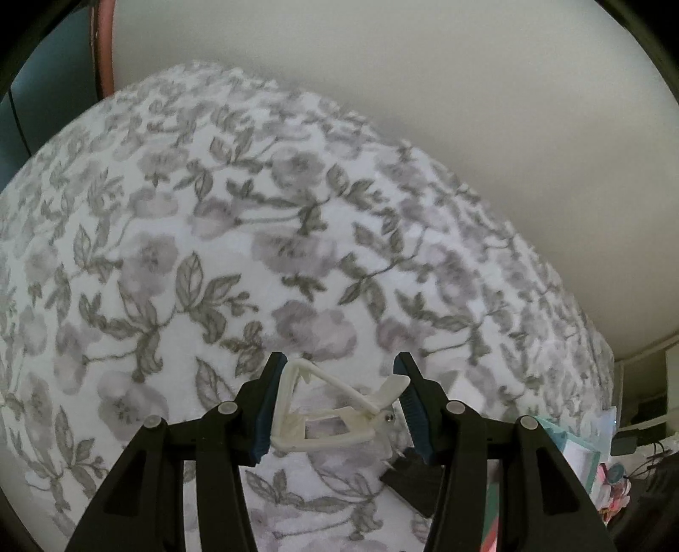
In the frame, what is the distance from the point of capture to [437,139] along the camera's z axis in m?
0.360

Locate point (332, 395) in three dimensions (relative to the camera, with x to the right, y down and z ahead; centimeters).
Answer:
(-0.4, 7.9, 18.8)

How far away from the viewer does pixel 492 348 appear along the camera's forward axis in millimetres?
245

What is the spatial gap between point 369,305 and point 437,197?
0.198 meters

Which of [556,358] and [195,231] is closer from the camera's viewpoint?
[195,231]

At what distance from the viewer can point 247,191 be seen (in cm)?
24.2

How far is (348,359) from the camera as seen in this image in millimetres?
203

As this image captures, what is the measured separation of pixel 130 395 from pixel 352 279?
21.5cm

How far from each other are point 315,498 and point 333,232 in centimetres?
23.5

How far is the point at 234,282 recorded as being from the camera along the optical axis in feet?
0.662

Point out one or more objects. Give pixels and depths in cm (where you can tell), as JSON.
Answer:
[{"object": "white plastic clip", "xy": [335, 413]}, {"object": "pale wall", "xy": [424, 85], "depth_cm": 30.0}, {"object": "floral blanket", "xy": [212, 237], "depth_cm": 21.2}]

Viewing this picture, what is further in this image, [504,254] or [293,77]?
[293,77]

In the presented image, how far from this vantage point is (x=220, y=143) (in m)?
0.263

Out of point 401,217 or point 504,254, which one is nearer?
point 401,217

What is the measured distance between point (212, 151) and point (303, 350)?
0.254 m

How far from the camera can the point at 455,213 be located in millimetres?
316

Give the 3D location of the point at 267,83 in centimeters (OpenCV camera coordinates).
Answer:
(-13.2, -38.7, 35.7)

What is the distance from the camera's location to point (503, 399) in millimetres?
225
